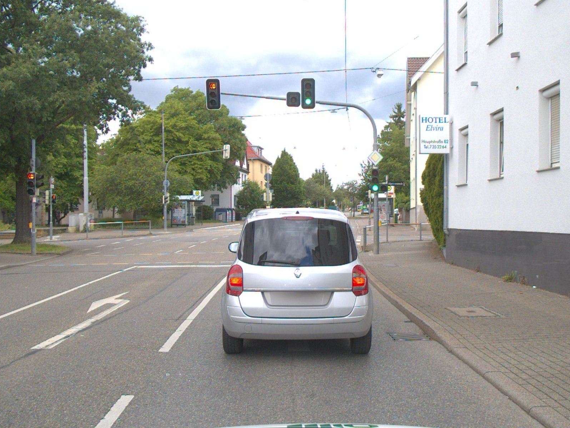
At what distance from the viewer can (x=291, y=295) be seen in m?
5.75

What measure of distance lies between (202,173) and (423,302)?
5410 centimetres

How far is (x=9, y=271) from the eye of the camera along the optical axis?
16.8 meters

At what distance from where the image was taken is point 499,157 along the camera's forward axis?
1284 cm

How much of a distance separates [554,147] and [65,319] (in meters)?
8.77

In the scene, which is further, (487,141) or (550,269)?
(487,141)

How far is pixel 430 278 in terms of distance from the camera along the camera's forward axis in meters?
12.5

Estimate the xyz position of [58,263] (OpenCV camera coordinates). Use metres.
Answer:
(-7.50, 1.56, 19.36)

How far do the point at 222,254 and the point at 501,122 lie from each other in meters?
11.8

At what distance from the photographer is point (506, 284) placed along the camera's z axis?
11.2 meters

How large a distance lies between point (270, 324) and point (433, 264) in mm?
10951

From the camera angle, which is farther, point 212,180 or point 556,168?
point 212,180

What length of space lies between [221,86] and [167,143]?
42.0 metres

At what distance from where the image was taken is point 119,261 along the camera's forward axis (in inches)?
762

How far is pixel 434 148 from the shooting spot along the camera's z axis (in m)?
15.5

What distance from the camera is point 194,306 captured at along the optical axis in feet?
31.4

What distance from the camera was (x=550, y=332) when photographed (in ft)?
22.6

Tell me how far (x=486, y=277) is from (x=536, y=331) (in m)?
5.47

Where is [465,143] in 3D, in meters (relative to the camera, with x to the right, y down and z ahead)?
(4.80, -1.77, 15.12)

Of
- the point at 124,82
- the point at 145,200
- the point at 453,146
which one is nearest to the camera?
the point at 453,146

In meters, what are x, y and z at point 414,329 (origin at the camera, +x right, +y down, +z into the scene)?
(1.76, 1.49, 7.77)

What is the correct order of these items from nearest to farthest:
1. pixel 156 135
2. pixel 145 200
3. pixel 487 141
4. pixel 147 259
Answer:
pixel 487 141 → pixel 147 259 → pixel 145 200 → pixel 156 135

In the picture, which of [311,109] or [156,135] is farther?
[156,135]
